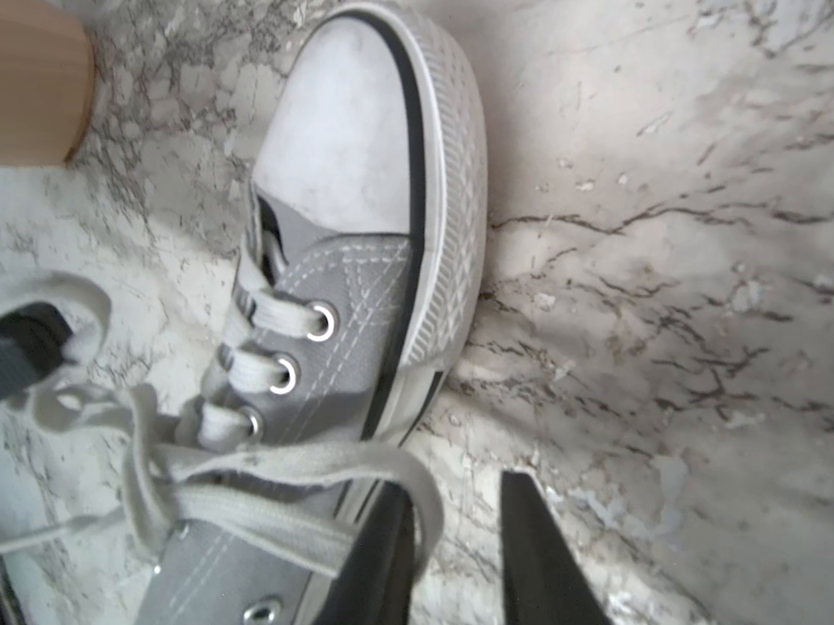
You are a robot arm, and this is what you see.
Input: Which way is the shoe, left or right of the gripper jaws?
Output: left
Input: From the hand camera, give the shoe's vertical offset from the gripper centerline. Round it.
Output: up: 4 centimetres
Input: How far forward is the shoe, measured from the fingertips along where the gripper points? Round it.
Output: ~3 centimetres
